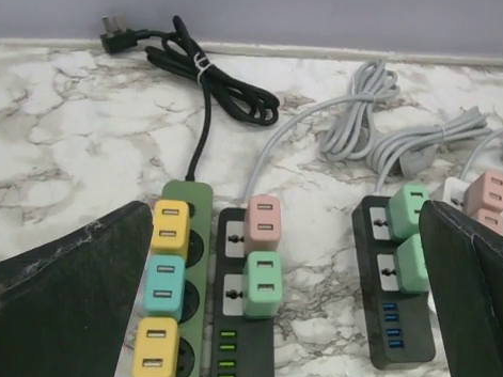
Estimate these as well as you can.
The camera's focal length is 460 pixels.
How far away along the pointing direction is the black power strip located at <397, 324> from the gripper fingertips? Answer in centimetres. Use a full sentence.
Moving straight along its axis, the tool tip reaches the level of the black power strip located at <397, 324> after 6 centimetres.

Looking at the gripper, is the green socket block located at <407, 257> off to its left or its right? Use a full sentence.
From the hand's current position, the green socket block located at <407, 257> is to the right.

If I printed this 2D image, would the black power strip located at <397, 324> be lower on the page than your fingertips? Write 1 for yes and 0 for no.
1.

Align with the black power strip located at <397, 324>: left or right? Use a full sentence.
Measured against the claw, the black power strip located at <397, 324> lies right.

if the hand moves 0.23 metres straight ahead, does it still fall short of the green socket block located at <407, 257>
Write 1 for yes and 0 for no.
0

